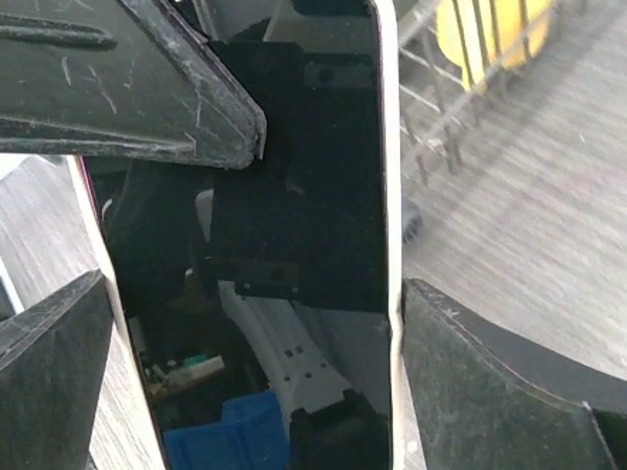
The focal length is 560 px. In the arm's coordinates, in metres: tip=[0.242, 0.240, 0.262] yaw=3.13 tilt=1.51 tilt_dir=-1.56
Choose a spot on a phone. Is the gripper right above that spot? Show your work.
Phone: pixel (256, 277)
Going straight down, the gripper lands at: (255, 290)
Error right in the image ~ 0.007 m
Error up in the image ~ -0.005 m, after correcting for the viewing angle (in raw pixels, the point is above the landing spot)
Image right, in the arm's axes = (cos(yaw), sin(yaw)) = (cos(3.13), sin(3.13)) = (-1.000, 0.012)
Image up, in the arm's axes = (-sin(yaw), cos(yaw)) = (-0.012, -1.000)
Move = error right * image right + error up * image up = 0.007 * (-1.000, 0.012) + (-0.005) * (-0.012, -1.000) = (-0.007, 0.005) m
Goal = tip + move = (0.242, 0.240) + (-0.007, 0.005) = (0.235, 0.245) m
Distance to move = sqrt((-0.007)**2 + 0.005**2) = 0.009 m
Lined up (within 0.02 m)? 0.009 < 0.02, so yes
